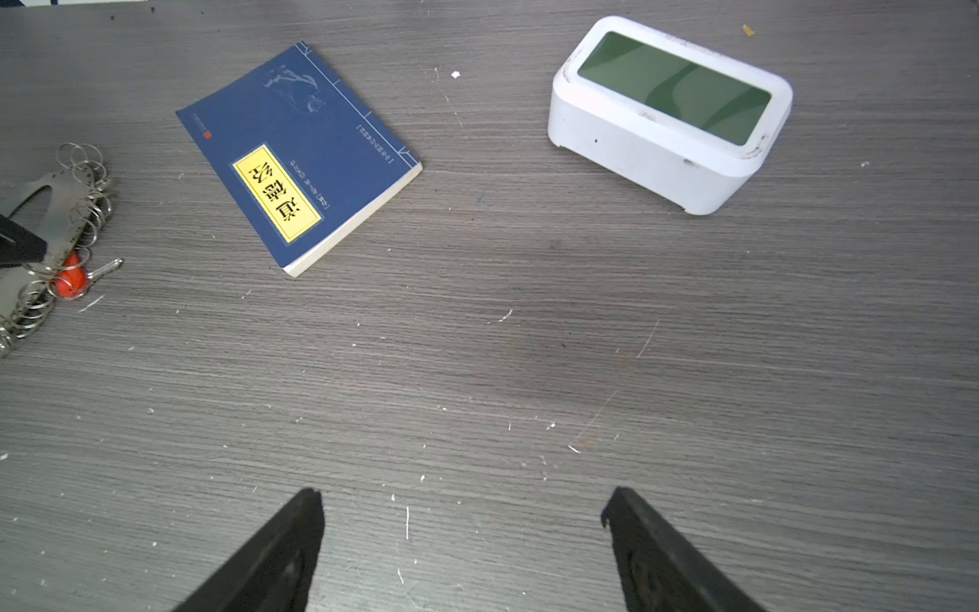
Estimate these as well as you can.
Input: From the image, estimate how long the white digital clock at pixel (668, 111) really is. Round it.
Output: roughly 5 in
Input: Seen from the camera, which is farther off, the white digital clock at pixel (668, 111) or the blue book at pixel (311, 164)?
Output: the blue book
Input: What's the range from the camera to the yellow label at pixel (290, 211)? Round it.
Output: roughly 10 in
